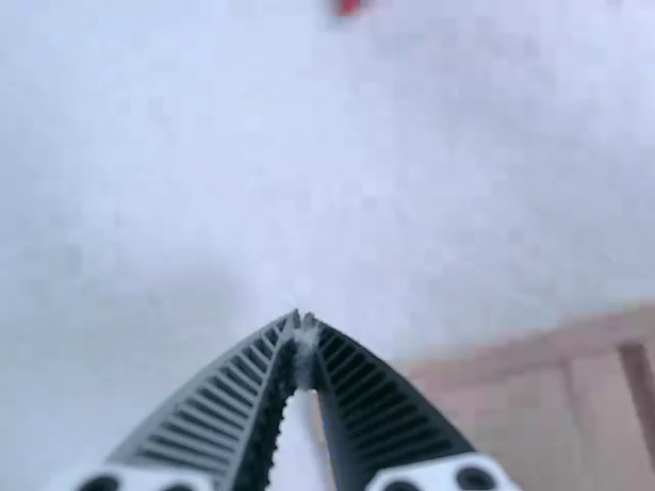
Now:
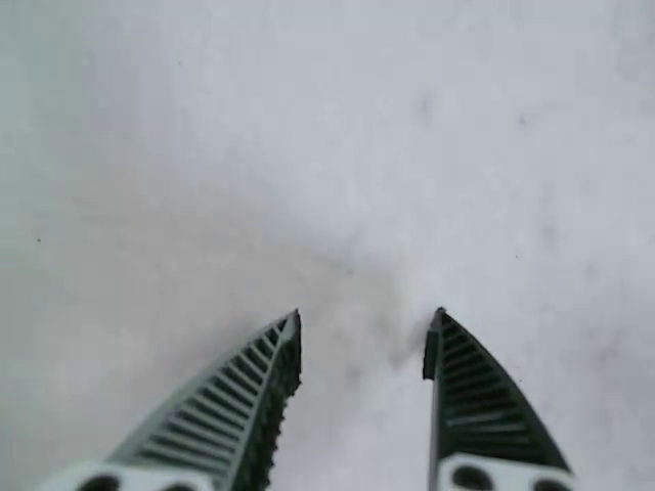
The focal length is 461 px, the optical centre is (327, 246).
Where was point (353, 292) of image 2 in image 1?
[93, 237]
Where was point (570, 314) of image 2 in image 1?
[267, 183]
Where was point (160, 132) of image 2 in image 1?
out of view
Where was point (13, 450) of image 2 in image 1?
out of view
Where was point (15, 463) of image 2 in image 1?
out of view
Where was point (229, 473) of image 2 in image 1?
on the gripper
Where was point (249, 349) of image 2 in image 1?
on the gripper
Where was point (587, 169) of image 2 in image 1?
[231, 67]
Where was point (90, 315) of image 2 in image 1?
out of view
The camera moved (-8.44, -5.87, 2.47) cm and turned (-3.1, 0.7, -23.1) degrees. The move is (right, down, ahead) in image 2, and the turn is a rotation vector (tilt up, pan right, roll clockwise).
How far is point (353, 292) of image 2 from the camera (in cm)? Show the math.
Same point in image 1: (93, 237)
Lens distortion: small
Corrected for the turn = (93, 237) rotated by (3.1, -0.7, 23.1) degrees = (112, 119)
Shift in x = 112 - 353 = -241 px
Pixels from centre = 112 - 327 = -215 px
Depth = (focal length · move right - pixels from centre · move ahead) / shift = (461 · (-8.44) - (-215) · 2.47) / (-241) = (-3890.84 - (-531.05)) / (-241) = -3359.79 / (-241) = 13.9 cm
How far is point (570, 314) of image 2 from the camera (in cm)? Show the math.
Same point in image 1: (267, 183)
Lens distortion: small
Corrected for the turn = (267, 183) rotated by (3.1, -0.7, 23.1) degrees = (296, 138)
Shift in x = 296 - 570 = -274 px
Pixels from centre = 296 - 327 = -31 px
Depth = (focal length · move right - pixels from centre · move ahead) / shift = (461 · (-8.44) - (-31) · 2.47) / (-274) = (-3890.84 - (-76.57)) / (-274) = -3814.27 / (-274) = 13.9 cm
